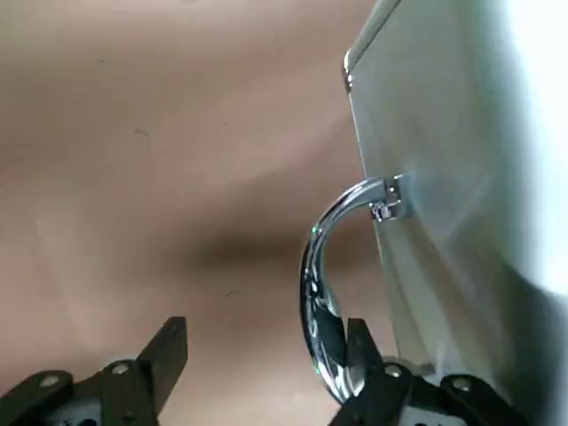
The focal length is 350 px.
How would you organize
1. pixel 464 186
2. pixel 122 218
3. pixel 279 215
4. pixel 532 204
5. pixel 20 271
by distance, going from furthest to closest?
pixel 20 271, pixel 122 218, pixel 279 215, pixel 464 186, pixel 532 204

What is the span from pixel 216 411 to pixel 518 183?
44.7 centimetres

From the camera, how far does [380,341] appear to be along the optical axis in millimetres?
377

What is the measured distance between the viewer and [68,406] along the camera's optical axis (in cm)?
9.5

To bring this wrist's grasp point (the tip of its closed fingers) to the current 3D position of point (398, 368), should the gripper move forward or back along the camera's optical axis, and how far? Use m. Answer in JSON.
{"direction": "back", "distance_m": 0.056}

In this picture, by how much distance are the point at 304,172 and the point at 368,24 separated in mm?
142

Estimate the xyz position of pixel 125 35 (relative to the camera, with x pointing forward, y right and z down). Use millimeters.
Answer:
(353, -165, -189)

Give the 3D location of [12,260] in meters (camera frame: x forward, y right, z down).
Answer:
(0.430, -0.344, 0.054)

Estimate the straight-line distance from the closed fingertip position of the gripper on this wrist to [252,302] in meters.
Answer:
0.24

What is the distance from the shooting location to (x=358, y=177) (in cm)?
34.5

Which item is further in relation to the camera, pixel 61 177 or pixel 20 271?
pixel 20 271

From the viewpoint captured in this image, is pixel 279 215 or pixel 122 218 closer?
pixel 279 215

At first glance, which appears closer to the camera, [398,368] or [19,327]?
[398,368]

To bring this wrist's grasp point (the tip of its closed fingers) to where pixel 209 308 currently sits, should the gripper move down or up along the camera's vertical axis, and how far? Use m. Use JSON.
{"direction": "down", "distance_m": 0.055}

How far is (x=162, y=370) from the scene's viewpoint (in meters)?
0.12

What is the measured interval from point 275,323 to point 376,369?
0.30 meters

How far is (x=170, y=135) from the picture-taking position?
1.203 feet

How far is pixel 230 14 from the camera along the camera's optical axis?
333 mm

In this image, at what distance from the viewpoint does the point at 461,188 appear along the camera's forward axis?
0.412 feet

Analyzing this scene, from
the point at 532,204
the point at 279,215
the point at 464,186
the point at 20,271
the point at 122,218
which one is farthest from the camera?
the point at 20,271

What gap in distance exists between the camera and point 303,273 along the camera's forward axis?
0.518 feet

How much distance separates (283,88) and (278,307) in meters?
0.23

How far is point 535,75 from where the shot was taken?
83mm

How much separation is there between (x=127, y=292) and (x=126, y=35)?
286mm

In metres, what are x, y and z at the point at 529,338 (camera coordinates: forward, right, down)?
(0.099, 0.070, 0.035)

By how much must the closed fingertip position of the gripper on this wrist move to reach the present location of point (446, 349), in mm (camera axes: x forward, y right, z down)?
(8, 85, 12)

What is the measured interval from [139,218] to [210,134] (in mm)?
129
